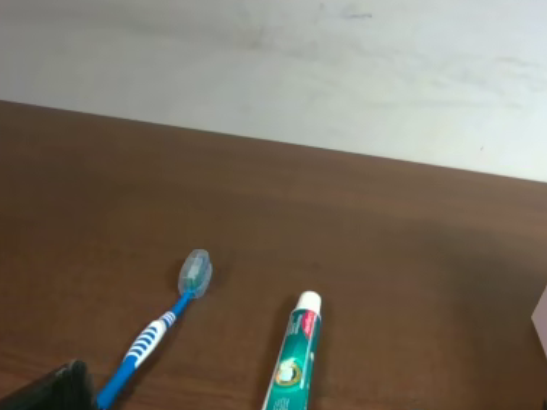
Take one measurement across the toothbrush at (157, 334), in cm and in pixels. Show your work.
Real size ~ 12.5 cm
Edge pixels: (109, 408), (208, 256)
Apparent size = sqrt((208 - 109)**2 + (408 - 256)**2) = 181 px
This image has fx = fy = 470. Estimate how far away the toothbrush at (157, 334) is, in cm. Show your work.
Distance = focal length * real size / apparent size = 470 * 12.5 / 181 = 32.5 cm
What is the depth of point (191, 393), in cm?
28.3
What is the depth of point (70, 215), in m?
0.427
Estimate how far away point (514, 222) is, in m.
0.516
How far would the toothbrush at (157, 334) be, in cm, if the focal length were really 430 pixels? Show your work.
Distance = focal length * real size / apparent size = 430 * 12.5 / 181 = 29.7 cm
